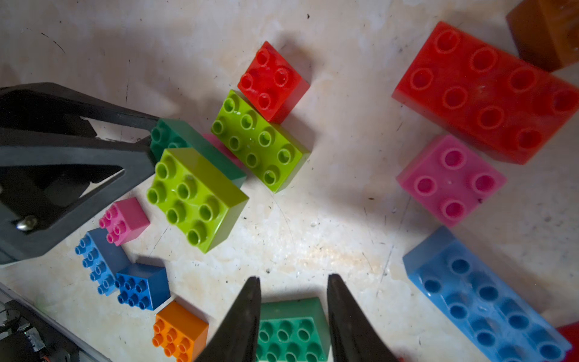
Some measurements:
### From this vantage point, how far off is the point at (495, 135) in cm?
Approx. 9.0 cm.

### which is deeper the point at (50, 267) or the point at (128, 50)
The point at (50, 267).

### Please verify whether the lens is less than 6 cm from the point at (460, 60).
No.

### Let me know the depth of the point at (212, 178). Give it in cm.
Approx. 11.0 cm.

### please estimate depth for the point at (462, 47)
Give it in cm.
Approx. 9.0 cm.

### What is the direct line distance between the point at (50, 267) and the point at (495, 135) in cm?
Approx. 51.2 cm.

